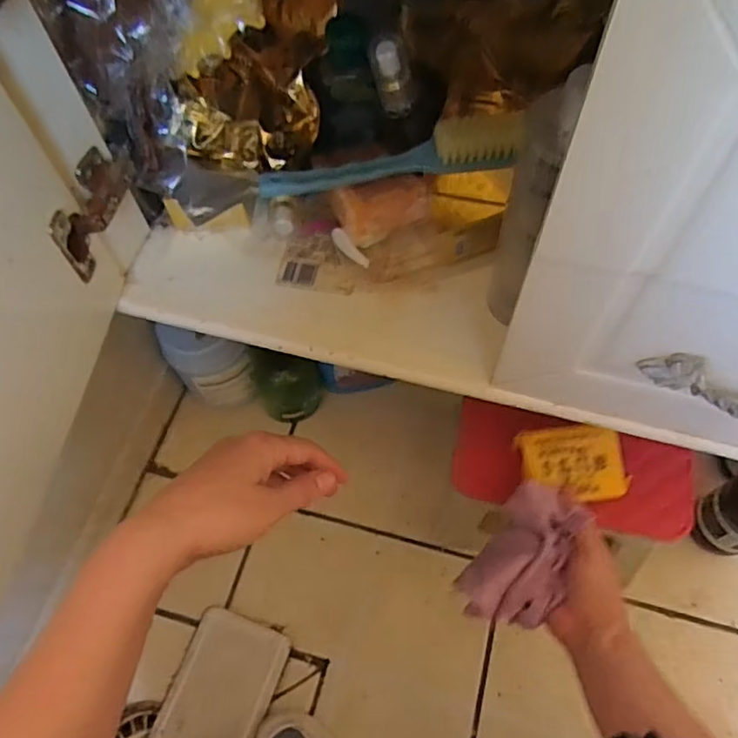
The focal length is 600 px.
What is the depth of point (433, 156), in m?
0.447
